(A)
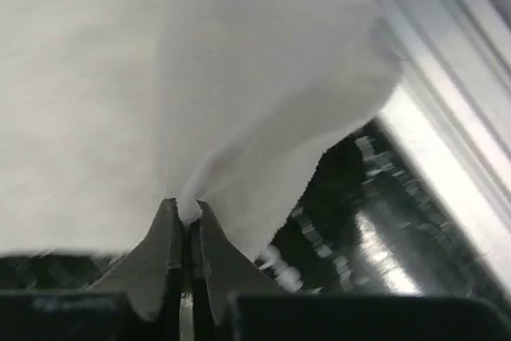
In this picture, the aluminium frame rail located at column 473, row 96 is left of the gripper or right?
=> right
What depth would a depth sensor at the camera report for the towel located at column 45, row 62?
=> 22.1 centimetres, roughly.
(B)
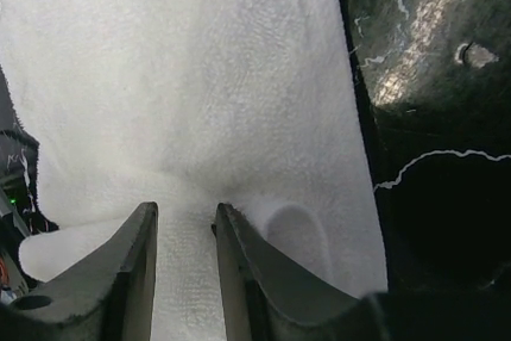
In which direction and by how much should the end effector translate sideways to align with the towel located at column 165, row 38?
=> From here, 0.7 centimetres to the left.
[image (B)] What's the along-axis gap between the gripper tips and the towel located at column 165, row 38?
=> Around 4.0 centimetres to go.
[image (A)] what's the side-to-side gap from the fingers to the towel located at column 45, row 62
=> Best guess: 6.8 centimetres to the left.
